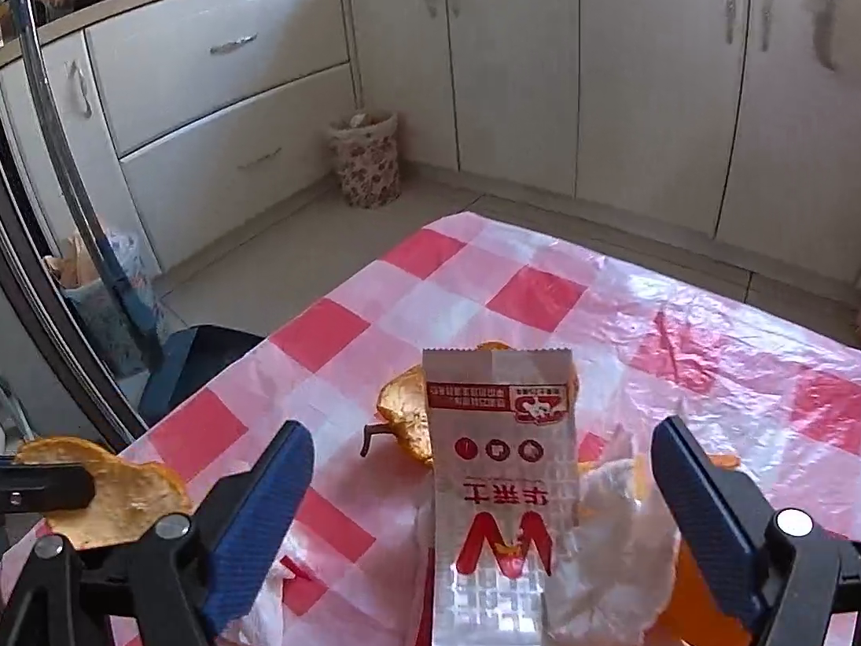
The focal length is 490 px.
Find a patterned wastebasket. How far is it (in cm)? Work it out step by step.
Pixel: (367, 160)
Endpoints: (331, 162), (399, 158)
Span in the image = √((399 - 331)² + (162 - 158)²) = 68 px
Physical span ≈ 19.8 cm
Distance from the camera = focal length × physical span / span in the image = 490 × 19.8 / 68 = 142.7 cm
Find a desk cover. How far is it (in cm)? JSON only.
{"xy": [758, 355], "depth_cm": 28.0}
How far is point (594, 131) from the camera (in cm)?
105.9
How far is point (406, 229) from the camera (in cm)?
127.6
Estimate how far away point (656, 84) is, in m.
0.904
